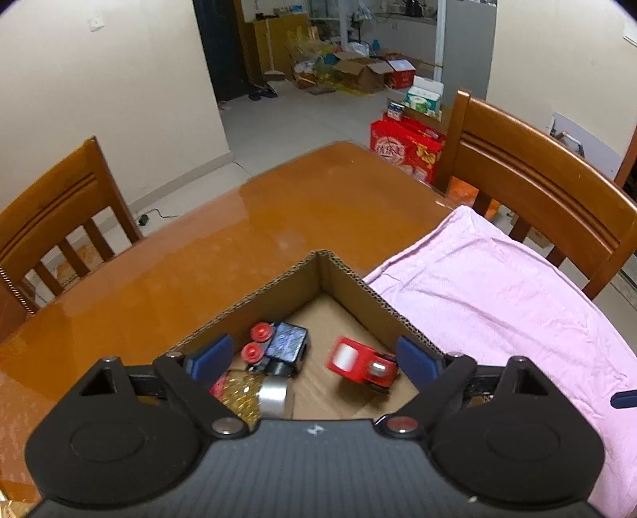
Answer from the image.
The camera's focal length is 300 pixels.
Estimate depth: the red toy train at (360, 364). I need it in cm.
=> 20.9 centimetres or so.
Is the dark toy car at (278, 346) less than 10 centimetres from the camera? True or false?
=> false
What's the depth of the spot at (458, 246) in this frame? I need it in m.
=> Approximately 0.340 metres.
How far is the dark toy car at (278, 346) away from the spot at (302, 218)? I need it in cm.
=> That's roughly 20.7 centimetres.
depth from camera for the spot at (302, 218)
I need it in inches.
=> Close to 15.8 inches.
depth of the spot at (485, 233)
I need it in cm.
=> 34.6 centimetres.
